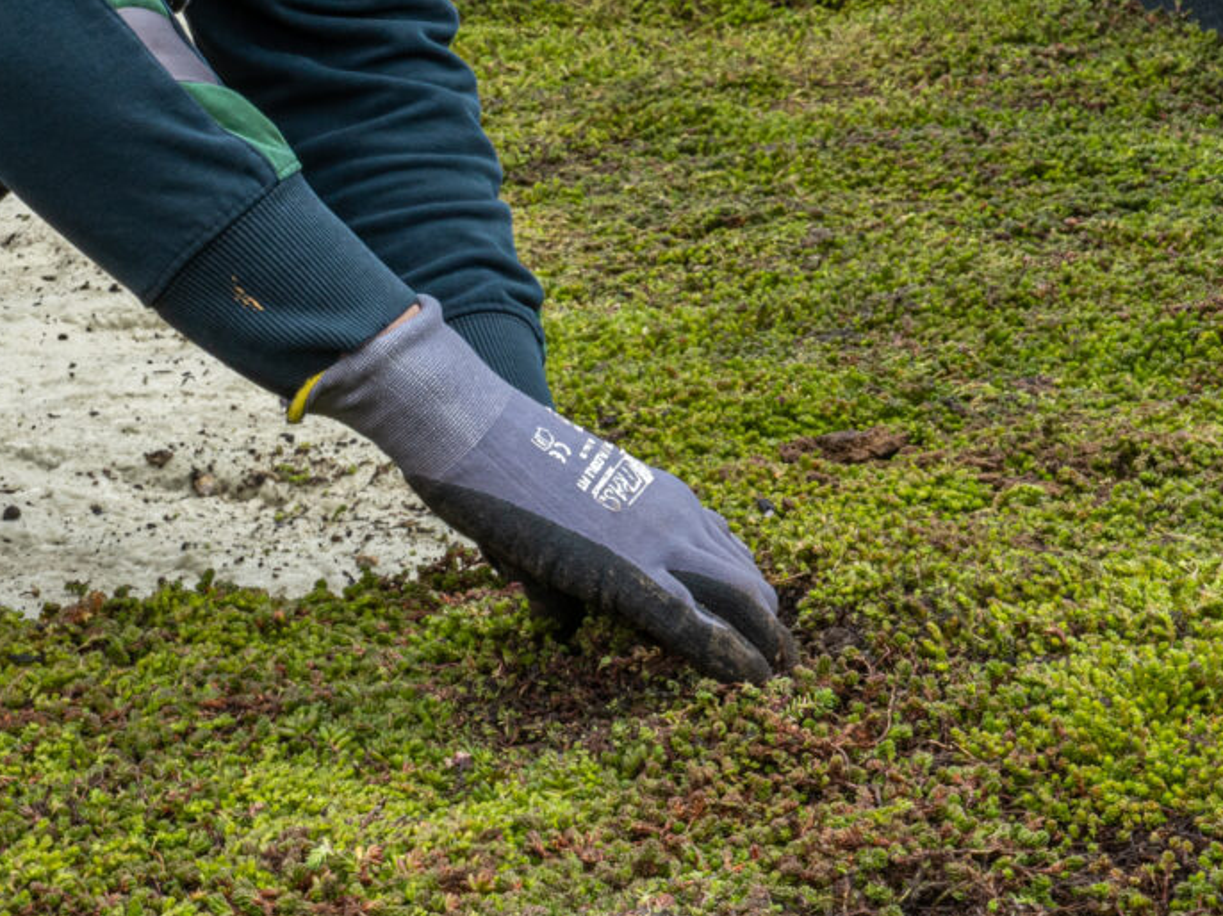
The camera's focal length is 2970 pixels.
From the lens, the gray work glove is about 1.065 m away.
